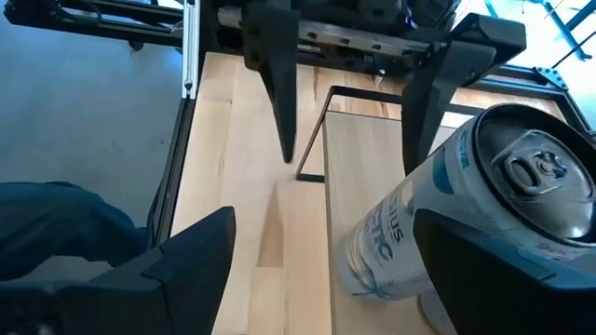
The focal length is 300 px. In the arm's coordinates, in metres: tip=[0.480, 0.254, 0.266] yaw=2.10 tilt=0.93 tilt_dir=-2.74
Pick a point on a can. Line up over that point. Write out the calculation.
Can: at (396, 236)
Where the gripper would land: (274, 310)
Gap right in the image ≈ 0.039 m
Gap up in the image ≈ 0.006 m
Image right, in the arm's axes = (cos(yaw), sin(yaw)) = (cos(2.10), sin(2.10)) = (-0.505, 0.863)
Image up, in the arm's axes = (-sin(yaw), cos(yaw)) = (-0.863, -0.505)
Move = gap right × image right + gap up × image up = 0.039 × (-0.505, 0.863) + 0.006 × (-0.863, -0.505) = (-0.025, 0.031) m
Target = tip + move = (0.480, 0.254) + (-0.025, 0.031) = (0.455, 0.285) m
Distance to move = √((-0.025)² + 0.031²) = 0.040 m
Lined up already (within 0.02 m)? 0.040 ≥ 0.02, so no
